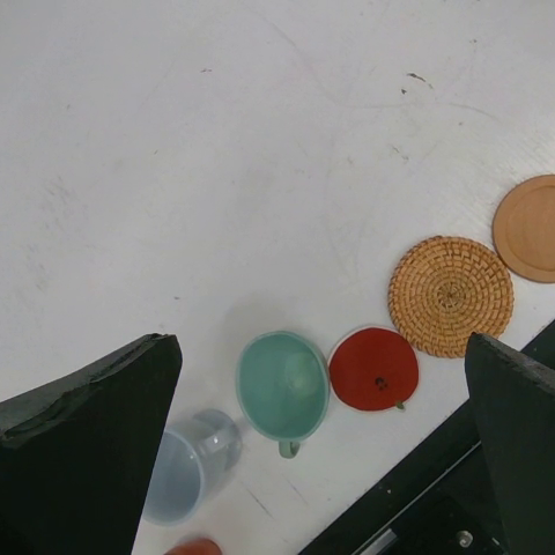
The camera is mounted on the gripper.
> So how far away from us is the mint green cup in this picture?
48.5cm
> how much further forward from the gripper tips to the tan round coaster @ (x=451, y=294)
19.5cm
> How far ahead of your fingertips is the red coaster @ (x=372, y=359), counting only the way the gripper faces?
16.5cm
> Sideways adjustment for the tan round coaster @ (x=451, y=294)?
right by 11.3cm
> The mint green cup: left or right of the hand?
left
